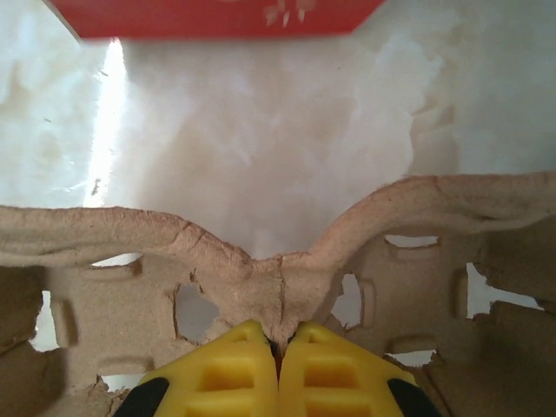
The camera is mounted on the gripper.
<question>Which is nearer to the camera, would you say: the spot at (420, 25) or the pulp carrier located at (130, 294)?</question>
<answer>The pulp carrier located at (130, 294).</answer>
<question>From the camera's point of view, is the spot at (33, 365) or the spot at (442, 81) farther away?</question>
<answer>The spot at (442, 81).</answer>
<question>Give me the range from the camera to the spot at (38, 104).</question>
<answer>0.149 m.</answer>
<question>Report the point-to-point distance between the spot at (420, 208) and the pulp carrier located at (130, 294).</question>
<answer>0.085 m.</answer>
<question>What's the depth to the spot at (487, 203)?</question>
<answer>0.081 m.</answer>
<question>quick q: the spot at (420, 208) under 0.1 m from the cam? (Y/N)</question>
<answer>Y.</answer>
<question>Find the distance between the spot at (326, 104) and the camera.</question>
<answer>0.157 m.</answer>
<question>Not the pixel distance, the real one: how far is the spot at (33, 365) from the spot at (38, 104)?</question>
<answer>0.109 m.</answer>
